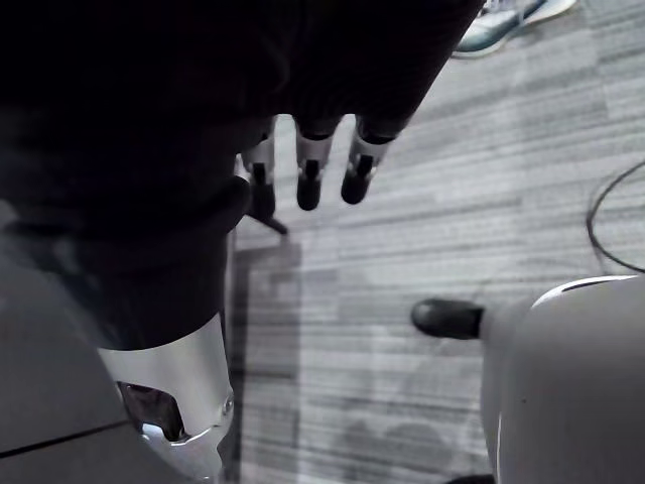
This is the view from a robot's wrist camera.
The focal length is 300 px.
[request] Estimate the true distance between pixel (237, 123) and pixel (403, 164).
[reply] 620 mm.
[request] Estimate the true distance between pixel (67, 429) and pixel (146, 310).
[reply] 339 mm.
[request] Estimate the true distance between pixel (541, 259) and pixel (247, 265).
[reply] 591 mm.
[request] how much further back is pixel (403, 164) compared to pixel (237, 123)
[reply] 567 mm.
